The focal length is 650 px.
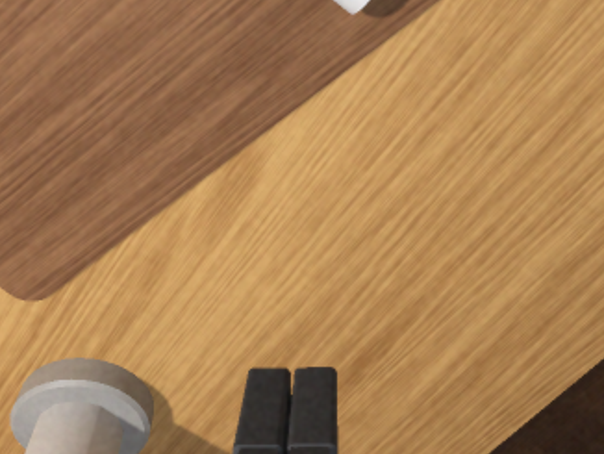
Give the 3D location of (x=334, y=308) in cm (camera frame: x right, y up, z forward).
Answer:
(2.2, -5.3, 42.6)

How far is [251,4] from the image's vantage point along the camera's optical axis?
31.5 centimetres

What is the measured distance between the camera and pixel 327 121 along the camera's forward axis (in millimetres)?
353

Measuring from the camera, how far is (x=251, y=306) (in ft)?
1.387

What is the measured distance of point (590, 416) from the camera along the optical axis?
143.6 cm

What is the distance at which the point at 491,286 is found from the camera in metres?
0.421

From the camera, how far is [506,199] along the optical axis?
384mm

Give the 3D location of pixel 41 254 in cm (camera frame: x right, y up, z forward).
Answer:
(-15.2, -1.6, 39.2)

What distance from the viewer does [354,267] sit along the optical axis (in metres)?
0.409

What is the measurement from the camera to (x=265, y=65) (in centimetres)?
33.2

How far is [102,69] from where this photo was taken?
0.331m
